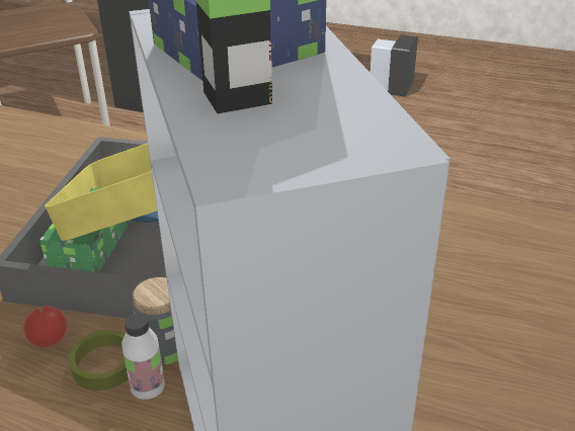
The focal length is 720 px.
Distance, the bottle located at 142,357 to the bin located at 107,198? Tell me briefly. I get 26.9 centimetres.
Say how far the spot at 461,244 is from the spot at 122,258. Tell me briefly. ~58.1 centimetres
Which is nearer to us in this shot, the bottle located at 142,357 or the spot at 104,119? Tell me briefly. The bottle located at 142,357 is the nearer one.
